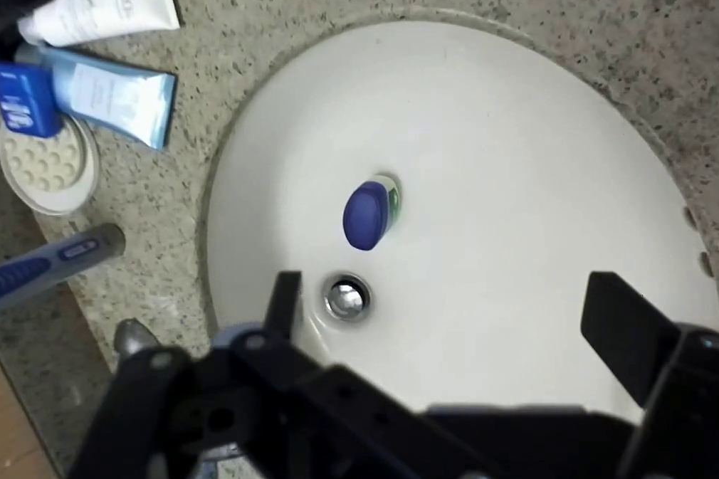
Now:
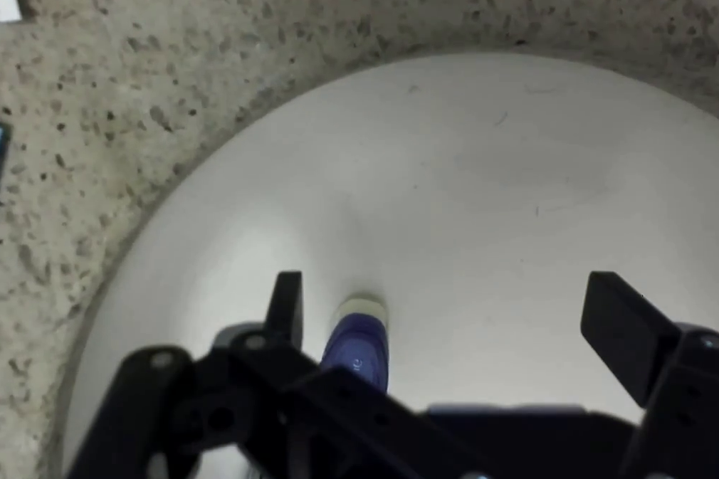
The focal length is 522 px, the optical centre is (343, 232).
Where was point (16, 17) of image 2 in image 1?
[178, 26]
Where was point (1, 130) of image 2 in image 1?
[174, 77]
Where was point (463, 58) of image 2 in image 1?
[377, 27]
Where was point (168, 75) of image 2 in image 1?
[239, 47]
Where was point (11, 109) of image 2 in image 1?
[178, 67]
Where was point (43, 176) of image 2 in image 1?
[191, 97]
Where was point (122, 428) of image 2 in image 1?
on the gripper
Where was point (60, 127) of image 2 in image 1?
[197, 74]
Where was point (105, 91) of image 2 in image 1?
[214, 57]
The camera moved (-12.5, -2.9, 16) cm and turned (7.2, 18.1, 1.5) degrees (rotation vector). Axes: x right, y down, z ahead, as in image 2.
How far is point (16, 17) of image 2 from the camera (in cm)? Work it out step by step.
Match in image 1: (178, 26)
Lens distortion: small
Corrected for the turn = (178, 26) rotated by (-7.2, -18.1, -1.5) degrees = (-24, 78)
Parallax in y = 78 - 17 = 61 px
Pixels from centre = 78 - 232 = -154 px
Depth = (focal length * move down - pixels from centre * move ahead) / parallax = (522 * (-2.9) - (-154) * 16) / 61 = (-1513.8 - (-2464)) / 61 = 950.2 / 61 = 15.6 cm
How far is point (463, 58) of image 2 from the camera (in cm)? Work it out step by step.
Match in image 1: (377, 27)
Lens distortion: small
Corrected for the turn = (377, 27) rotated by (-7.2, -18.1, -1.5) degrees = (206, 96)
Parallax in x = 206 - 463 = -257 px
Pixels from centre = 206 - 343 = -137 px
Depth = (focal length * move right - pixels from centre * move ahead) / parallax = (522 * (-12.5) - (-137) * 16) / (-257) = (-6525 - (-2192)) / (-257) = -4333 / (-257) = 16.9 cm
